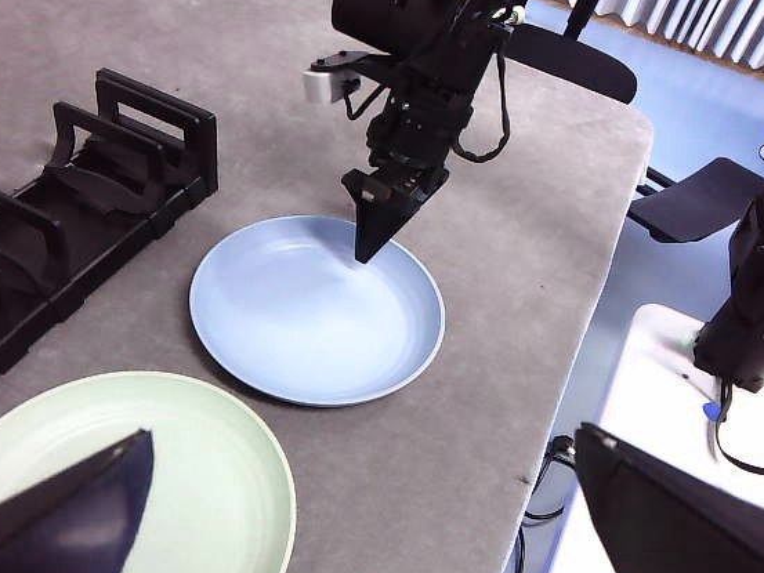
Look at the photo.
Which has more distance from the camera: the chair at (x=701, y=196) or the green plate at (x=202, y=499)?
A) the green plate
B) the chair
B) the chair

How far apart are the chair at (x=701, y=196) and the green plate at (x=202, y=499) in real space, point to point?
A) 1.34 m
B) 2.34 m
A) 1.34 m

Judging by the image, how wide do you think the blue plate at (x=300, y=321) is?
A) 0.39 m
B) 0.20 m
B) 0.20 m

I'd like the distance from the camera to the blue plate at (x=300, y=321).
A) 0.24 m
B) 0.05 m
C) 0.11 m
D) 0.51 m
D) 0.51 m

